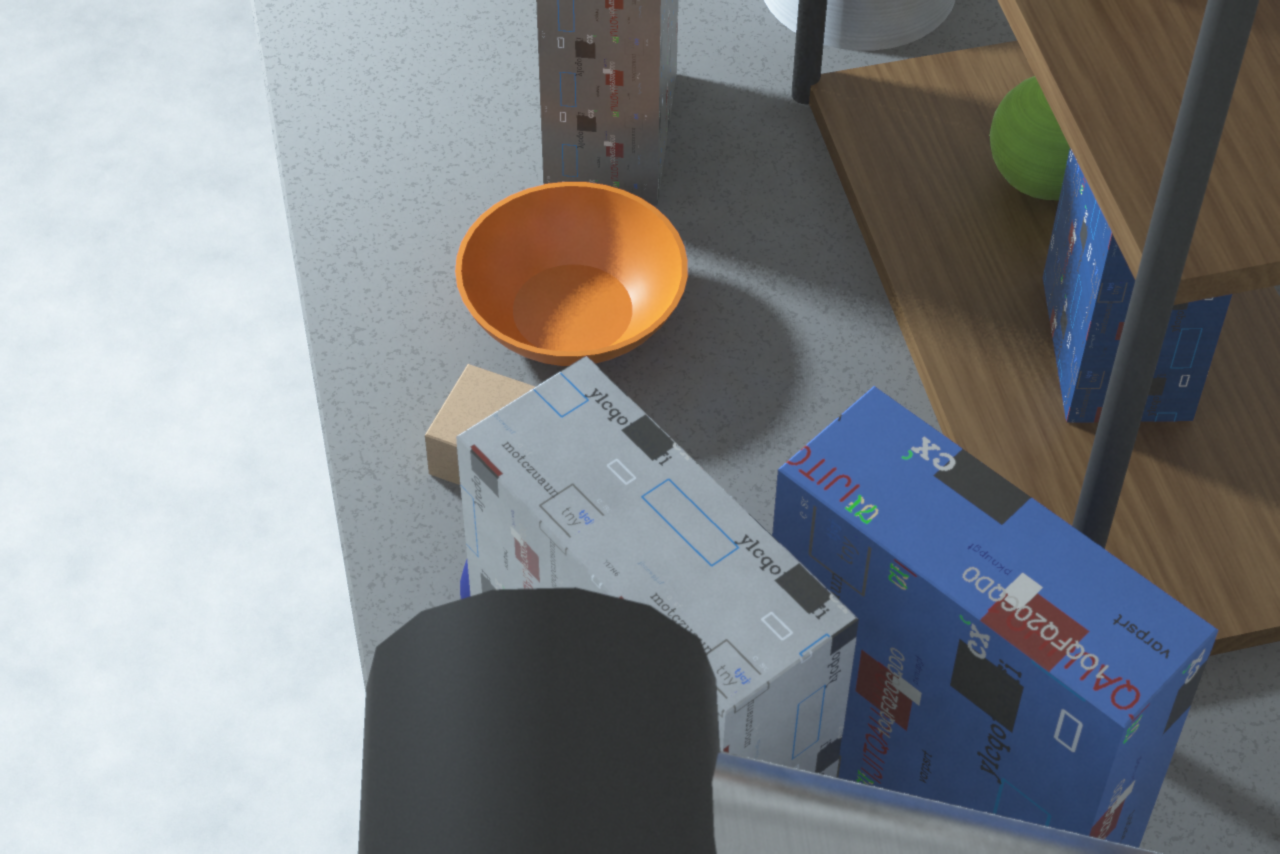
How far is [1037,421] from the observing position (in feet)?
3.806

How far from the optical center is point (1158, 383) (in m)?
1.136

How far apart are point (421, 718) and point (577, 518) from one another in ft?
0.688

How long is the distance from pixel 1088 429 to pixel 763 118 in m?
0.272

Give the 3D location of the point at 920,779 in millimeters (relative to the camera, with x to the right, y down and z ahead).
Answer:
(114, 143, 964)

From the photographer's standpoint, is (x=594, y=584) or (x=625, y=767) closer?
(x=625, y=767)

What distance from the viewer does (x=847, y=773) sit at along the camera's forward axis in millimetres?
1009

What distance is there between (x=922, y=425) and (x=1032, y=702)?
11.6cm

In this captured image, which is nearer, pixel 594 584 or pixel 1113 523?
pixel 594 584

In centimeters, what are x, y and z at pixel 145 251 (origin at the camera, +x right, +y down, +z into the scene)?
(-44.9, -15.9, 215.3)

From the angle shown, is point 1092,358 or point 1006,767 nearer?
point 1006,767

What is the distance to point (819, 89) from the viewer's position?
4.265 ft

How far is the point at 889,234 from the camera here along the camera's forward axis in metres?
1.235

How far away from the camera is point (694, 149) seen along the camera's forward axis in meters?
1.291

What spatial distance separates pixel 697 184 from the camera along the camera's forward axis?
127.5 cm

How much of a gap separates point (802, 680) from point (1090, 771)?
11.7 centimetres

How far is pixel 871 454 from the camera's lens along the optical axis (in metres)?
0.901
